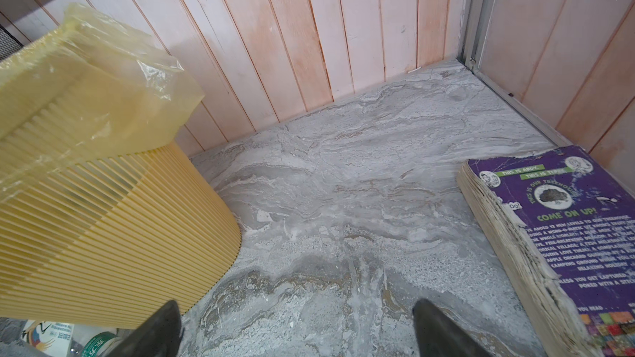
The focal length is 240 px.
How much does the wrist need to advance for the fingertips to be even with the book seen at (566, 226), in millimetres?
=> ~125 millimetres
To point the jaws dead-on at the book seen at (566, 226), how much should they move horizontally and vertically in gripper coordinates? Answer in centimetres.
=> 27.1 centimetres to the right; 5.9 centimetres down
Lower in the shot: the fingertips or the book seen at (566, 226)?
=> the fingertips
